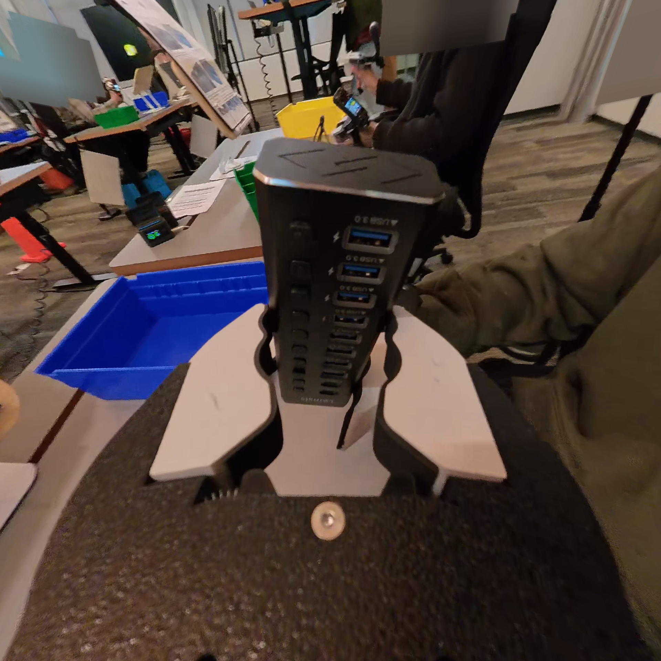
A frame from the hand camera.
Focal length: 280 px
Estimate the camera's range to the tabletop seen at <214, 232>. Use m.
0.769 metres.
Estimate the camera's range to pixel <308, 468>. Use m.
0.332 metres.
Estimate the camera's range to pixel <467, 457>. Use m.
0.063 metres.
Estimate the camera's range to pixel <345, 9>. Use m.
2.024 metres.
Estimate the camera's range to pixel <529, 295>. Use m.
0.350 metres.
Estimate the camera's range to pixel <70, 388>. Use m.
0.486 metres.
